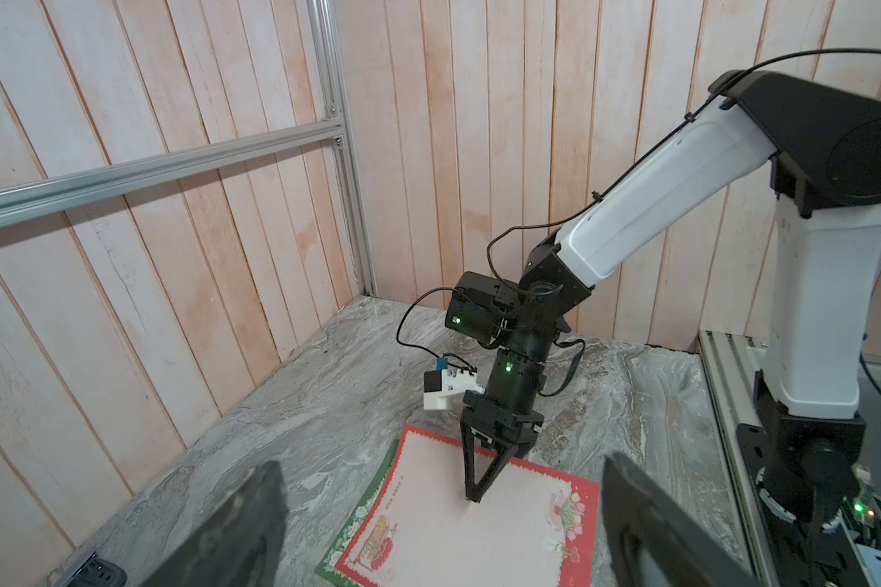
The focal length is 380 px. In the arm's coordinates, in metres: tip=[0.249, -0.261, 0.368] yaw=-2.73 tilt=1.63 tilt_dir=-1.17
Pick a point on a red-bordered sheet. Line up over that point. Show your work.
Red-bordered sheet: at (516, 538)
Spot straight below the gripper: below the image
Gap right in the image ≈ 0.037 m
Gap up in the image ≈ 0.197 m
Image right, in the arm's axes = (cos(yaw), sin(yaw)) = (cos(-2.73), sin(-2.73)) = (-0.916, -0.400)
Image up, in the arm's axes = (-sin(yaw), cos(yaw)) = (0.400, -0.916)
Move = gap right × image right + gap up × image up = 0.037 × (-0.916, -0.400) + 0.197 × (0.400, -0.916) = (0.045, -0.195) m
Goal = tip + move = (0.249, -0.261) + (0.045, -0.195) = (0.294, -0.456) m
Distance to move = √(0.045² + (-0.195)²) = 0.200 m
Lined up before the move (within 0.02 m)? 0.200 ≥ 0.02, so no
